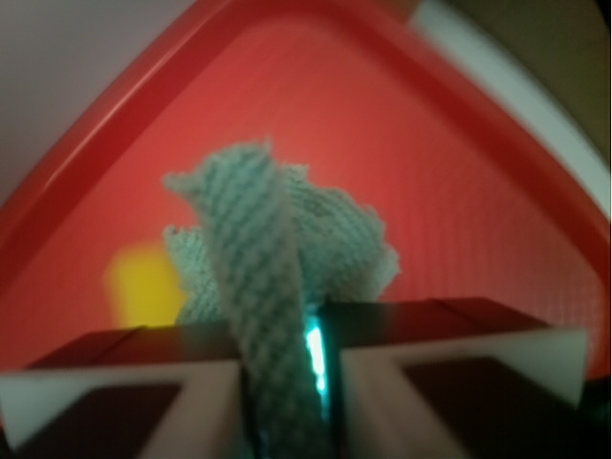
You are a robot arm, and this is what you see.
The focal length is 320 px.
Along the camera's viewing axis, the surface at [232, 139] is 16 cm out.
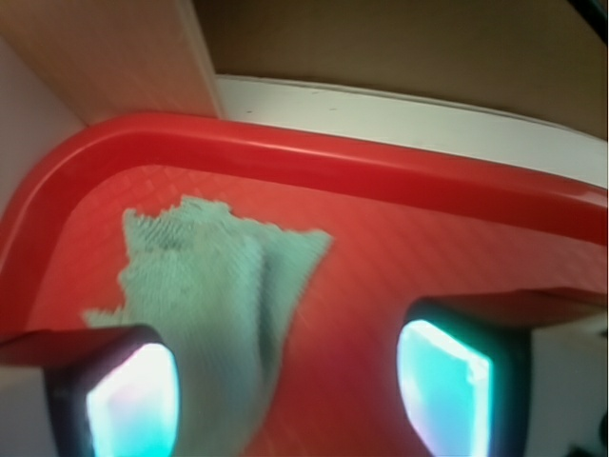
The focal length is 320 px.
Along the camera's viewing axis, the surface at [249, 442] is 11 cm out.
